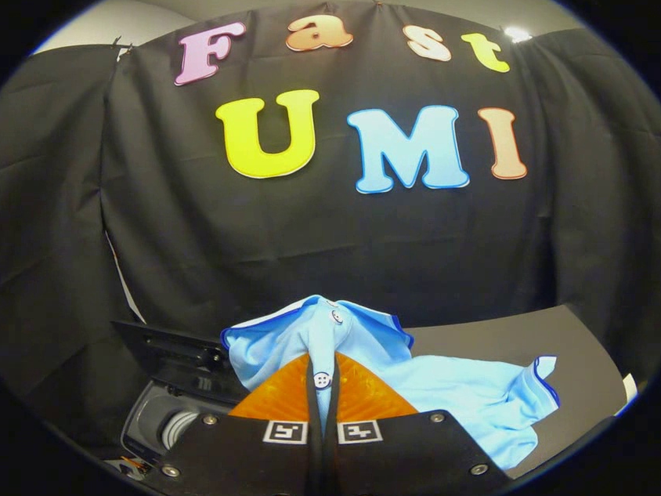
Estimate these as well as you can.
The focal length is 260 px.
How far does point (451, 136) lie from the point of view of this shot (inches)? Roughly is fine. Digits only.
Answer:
26
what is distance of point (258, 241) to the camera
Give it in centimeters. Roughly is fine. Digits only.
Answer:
77
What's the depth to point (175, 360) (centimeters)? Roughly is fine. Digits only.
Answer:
34
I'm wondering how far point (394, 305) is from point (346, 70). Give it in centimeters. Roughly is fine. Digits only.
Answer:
92
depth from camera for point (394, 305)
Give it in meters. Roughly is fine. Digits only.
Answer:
0.84
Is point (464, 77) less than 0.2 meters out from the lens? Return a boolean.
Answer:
false
